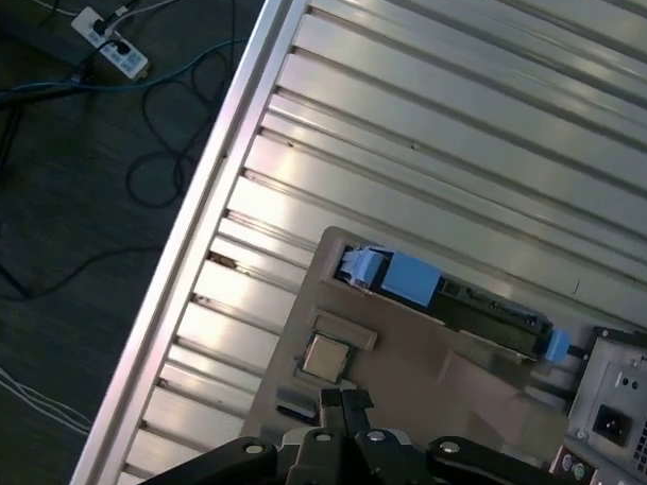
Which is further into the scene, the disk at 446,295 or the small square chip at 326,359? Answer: the small square chip
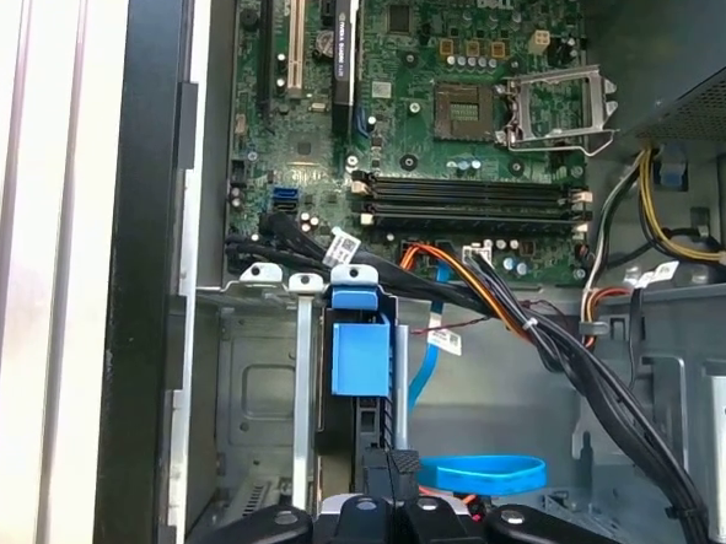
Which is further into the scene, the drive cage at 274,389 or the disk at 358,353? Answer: the drive cage
